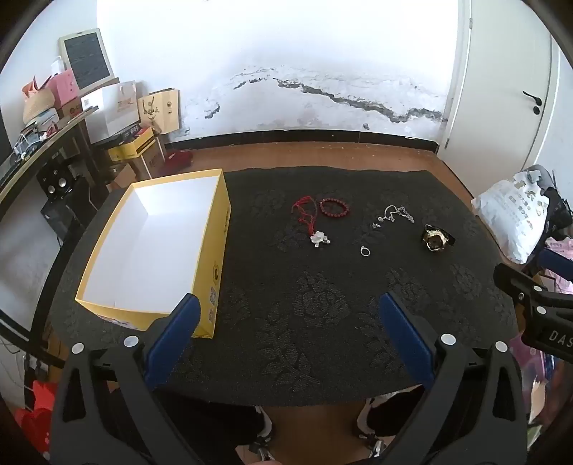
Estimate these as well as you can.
The distance between the lens and point column 277, row 216 is 49 cm.
The distance between the lens and point column 192, row 76 is 121 cm.
The distance between the lens and point column 398, row 372 is 26 cm.
The distance between the lens and point column 381, row 74 is 123 cm.
The distance between the lens and point column 318, row 102 is 145 cm.
The distance between the lens and point column 356, row 321 is 32 cm.
